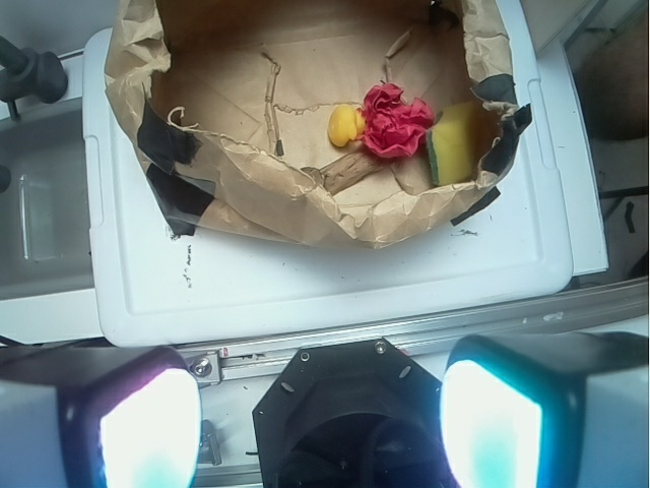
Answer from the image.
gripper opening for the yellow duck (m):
0.028
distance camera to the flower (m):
0.256
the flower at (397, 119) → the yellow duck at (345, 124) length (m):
0.041
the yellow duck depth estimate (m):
0.271
